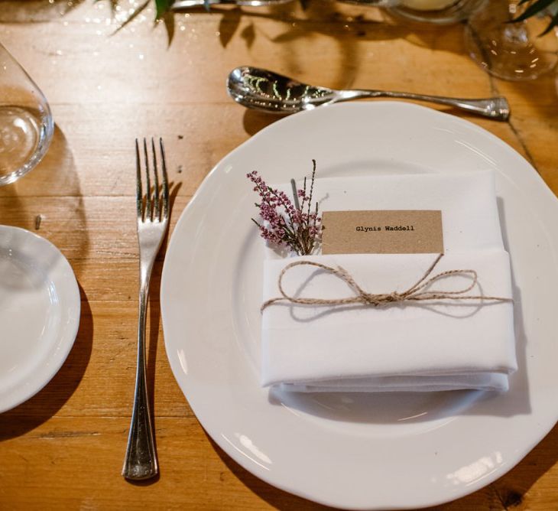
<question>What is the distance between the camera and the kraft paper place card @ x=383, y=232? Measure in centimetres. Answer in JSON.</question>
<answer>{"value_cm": 45.1}</answer>
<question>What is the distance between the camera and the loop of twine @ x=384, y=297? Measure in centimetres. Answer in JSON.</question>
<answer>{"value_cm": 42.3}</answer>
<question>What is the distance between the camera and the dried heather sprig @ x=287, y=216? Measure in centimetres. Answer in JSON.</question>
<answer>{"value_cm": 46.1}</answer>
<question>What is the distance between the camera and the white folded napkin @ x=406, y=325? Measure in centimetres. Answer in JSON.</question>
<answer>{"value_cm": 42.1}</answer>
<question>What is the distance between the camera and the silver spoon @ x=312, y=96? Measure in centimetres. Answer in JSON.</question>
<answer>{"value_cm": 52.8}</answer>
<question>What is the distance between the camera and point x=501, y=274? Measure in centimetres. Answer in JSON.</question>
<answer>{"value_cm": 42.4}</answer>
